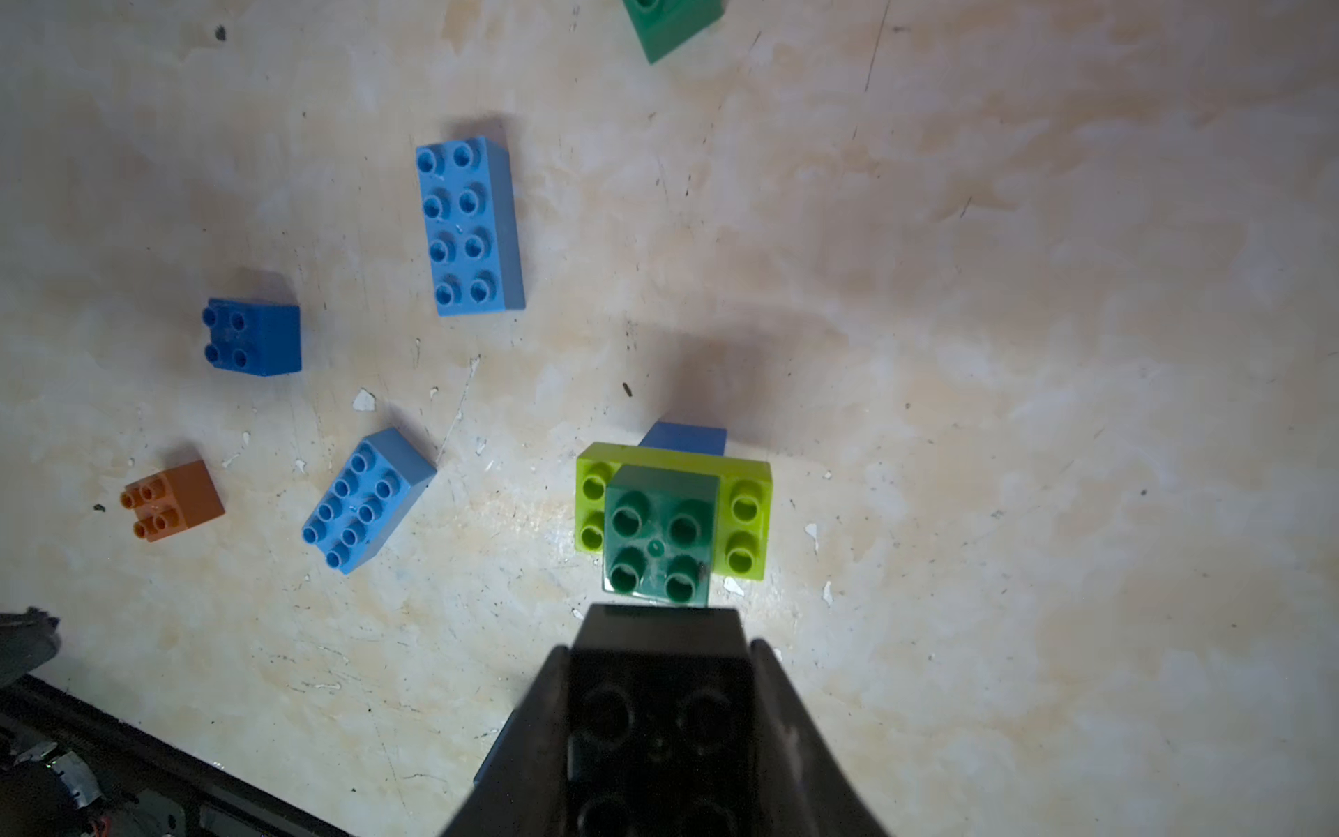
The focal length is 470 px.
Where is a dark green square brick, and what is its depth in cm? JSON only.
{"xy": [662, 503], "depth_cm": 13.4}
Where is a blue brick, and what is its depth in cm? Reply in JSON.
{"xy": [383, 478], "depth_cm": 21.5}
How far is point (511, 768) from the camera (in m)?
0.065
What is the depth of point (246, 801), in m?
0.302
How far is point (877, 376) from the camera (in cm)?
18.9
